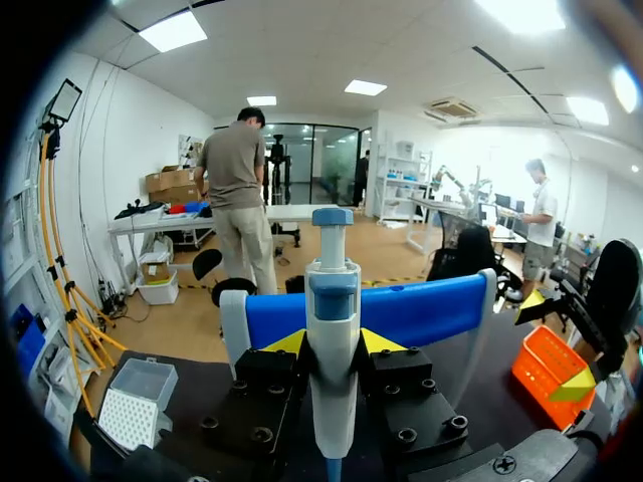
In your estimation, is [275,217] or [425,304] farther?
[275,217]

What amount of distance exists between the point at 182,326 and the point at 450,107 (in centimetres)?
484.6

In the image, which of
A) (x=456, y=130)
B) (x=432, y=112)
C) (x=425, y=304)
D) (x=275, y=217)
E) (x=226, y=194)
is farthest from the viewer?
(x=456, y=130)

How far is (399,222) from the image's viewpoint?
4.518m

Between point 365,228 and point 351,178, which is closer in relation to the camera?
point 365,228

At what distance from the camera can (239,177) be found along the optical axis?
3.870 ft

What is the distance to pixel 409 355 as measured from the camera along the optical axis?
7.4cm

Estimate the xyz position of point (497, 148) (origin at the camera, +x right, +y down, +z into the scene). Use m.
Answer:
(4.364, -2.717, 3.838)

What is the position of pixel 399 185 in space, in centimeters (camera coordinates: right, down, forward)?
(146.1, -142.7, 429.8)

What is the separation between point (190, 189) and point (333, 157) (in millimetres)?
3975

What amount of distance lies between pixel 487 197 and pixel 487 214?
1.380 metres

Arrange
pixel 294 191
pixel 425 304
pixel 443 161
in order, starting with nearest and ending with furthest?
pixel 425 304, pixel 443 161, pixel 294 191

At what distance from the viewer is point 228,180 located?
117.4 centimetres

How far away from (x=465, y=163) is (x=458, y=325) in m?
5.990

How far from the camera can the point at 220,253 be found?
1.375 meters

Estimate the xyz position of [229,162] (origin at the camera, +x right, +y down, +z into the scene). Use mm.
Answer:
(-636, -556, 1139)

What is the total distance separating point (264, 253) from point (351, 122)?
5.098m

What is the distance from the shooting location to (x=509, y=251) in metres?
3.338

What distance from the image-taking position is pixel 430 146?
4.248 meters

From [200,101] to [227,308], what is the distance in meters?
4.857

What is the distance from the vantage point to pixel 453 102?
252.4cm

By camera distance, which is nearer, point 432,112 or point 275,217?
point 275,217

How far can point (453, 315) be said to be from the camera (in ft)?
0.661
